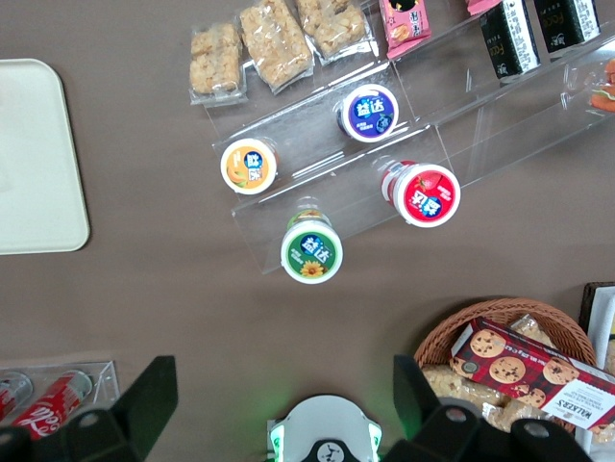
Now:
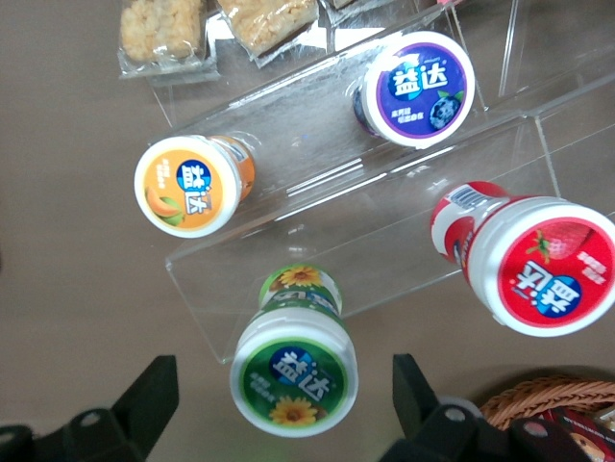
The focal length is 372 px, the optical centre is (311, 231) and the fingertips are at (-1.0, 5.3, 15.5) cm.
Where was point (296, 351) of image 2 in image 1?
[313, 236]
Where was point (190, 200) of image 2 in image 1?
[251, 173]
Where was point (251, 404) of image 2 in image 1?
[291, 266]
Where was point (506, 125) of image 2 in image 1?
[419, 130]
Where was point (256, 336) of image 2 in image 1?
[293, 231]
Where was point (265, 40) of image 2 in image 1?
[281, 79]
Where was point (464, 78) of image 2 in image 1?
[392, 107]
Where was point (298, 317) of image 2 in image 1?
[312, 222]
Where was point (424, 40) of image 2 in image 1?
[371, 88]
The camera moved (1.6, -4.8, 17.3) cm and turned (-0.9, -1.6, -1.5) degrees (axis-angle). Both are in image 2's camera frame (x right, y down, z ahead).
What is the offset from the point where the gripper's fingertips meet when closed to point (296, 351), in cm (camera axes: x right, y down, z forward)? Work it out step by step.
Same point in image 1: (313, 236)
Lens distortion: small
Without the rotation = (313, 236) rotated by (0.9, 1.6, 1.5) degrees = (323, 230)
Parallax in y = 230 − 351 = -121 px
Pixels from centre = 230 − 231 = -1 px
Depth = (focal length × move down − pixels from centre × move ahead) ÷ parallax = (372 × (-4.8) − (-1) × 17.3) ÷ (-121) = (-1785.6 − (-17.3)) ÷ (-121) = -1768.3 ÷ (-121) = 14.6 cm
Right of the camera = (x − centre x) × depth ÷ focal length = (296 − 311) × 14.6 ÷ 372 = -0.6 cm
Down from the camera = (y − centre y) × depth ÷ focal length = (351 − 231) × 14.6 ÷ 372 = 4.7 cm
Offset = (right, down, depth) − fingertips = (-0.6, 4.7, 14.6) − (-1.0, 5.3, 15.5) = (0.4, -0.6, -0.9) cm
If I closed now, would that point be between the fingertips? yes
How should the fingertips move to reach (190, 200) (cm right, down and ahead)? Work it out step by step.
Same point in image 1: (251, 173)
Lens distortion: small
Without the rotation = (251, 173) rotated by (0.9, 1.6, 1.5) degrees = (263, 166)
Parallax in x = 263 − 190 = 73 px
Pixels from centre = 263 − 311 = -48 px
Depth = (focal length × move right − pixels from centre × move ahead) ÷ parallax = (372 × 1.6 − (-48) × 17.3) ÷ 73 = (595.2 − (-830.4)) ÷ 73 = 1425.6 ÷ 73 = 19.5 cm
Right of the camera = (x − centre x) × depth ÷ focal length = (190 − 311) × 19.5 ÷ 372 = -6.3 cm
Down from the camera = (y − centre y) × depth ÷ focal length = (200 − 231) × 19.5 ÷ 372 = -1.6 cm
Offset = (right, down, depth) − fingertips = (-6.3, -1.6, 19.5) − (-1.0, 5.3, 15.5) = (-5.3, -6.9, 4.0) cm
If I closed now, would that point be between the fingertips? no
